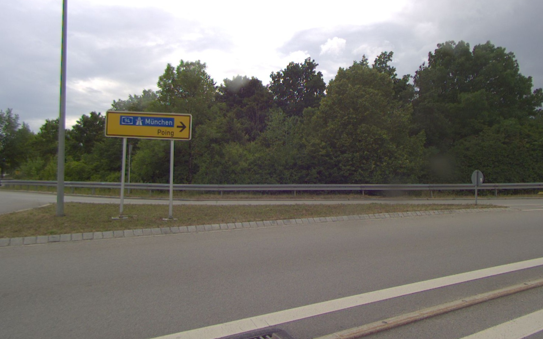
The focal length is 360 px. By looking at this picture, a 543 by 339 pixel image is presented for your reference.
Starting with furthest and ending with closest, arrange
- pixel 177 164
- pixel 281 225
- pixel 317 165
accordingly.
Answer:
pixel 177 164 > pixel 317 165 > pixel 281 225

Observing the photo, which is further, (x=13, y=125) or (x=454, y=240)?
(x=13, y=125)

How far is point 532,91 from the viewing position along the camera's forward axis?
107 ft

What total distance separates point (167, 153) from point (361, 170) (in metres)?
12.7

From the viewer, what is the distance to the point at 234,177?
21.1 m

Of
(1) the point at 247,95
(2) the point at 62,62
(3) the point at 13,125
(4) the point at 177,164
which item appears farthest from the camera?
(3) the point at 13,125

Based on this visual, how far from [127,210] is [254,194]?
9.10 metres

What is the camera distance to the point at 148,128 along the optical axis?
925 centimetres

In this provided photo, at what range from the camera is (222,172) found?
21491 mm

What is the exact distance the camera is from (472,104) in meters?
30.4

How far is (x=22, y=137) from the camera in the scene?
6458cm

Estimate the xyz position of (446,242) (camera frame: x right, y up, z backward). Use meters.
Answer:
(3.47, -1.39, -7.19)

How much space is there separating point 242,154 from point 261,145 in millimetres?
2599

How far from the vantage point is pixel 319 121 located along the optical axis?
77.5ft

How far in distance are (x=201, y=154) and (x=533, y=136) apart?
24.4 metres

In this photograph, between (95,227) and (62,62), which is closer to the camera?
(95,227)

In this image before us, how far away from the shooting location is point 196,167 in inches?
1015

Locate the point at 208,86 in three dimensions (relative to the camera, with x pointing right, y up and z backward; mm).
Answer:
(-4511, 5722, -25853)

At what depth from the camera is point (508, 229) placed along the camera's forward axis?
8.66m

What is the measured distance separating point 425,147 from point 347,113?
9726 millimetres

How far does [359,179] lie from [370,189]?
3.03 feet

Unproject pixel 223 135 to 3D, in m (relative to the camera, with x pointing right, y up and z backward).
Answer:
(-3.94, 2.76, -29.87)

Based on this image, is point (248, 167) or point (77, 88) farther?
point (248, 167)
